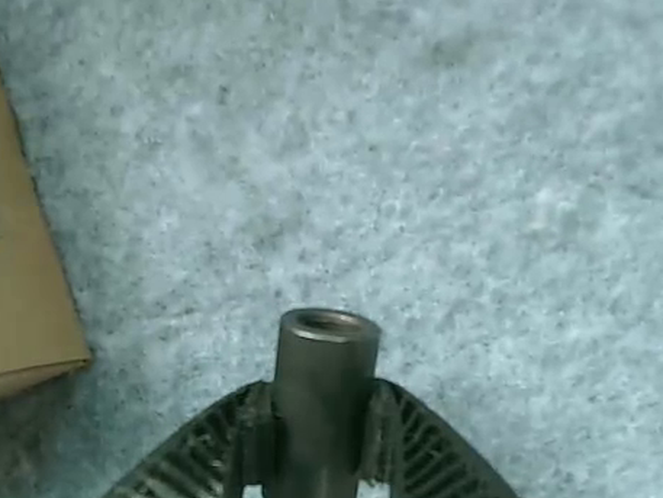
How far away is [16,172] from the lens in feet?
0.57

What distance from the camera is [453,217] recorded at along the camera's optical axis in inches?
5.97

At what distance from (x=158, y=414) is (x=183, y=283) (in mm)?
34

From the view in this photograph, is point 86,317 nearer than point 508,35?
No

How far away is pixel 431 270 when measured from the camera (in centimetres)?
15.2

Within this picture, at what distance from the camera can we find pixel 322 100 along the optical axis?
16.1 centimetres

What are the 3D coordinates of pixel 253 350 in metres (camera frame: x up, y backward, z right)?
(-0.025, -0.162, -0.019)

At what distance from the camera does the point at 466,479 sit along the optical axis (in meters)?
0.10

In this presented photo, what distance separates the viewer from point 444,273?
151 millimetres

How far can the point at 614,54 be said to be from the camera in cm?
14.5

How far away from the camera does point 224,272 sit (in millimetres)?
165

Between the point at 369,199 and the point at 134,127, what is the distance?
0.07m

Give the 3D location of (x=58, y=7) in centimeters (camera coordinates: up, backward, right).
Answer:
(6.4, -18.1, -7.3)

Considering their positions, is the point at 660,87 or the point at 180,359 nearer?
the point at 660,87

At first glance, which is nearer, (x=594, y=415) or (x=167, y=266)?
(x=594, y=415)

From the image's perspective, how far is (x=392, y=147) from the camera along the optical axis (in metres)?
0.16

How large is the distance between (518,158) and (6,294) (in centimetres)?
12.1

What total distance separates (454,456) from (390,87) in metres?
0.09

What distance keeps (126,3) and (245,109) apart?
44 millimetres

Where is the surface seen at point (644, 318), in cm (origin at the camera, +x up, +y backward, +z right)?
(-1.5, -13.9, 6.8)

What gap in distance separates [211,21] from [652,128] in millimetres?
109
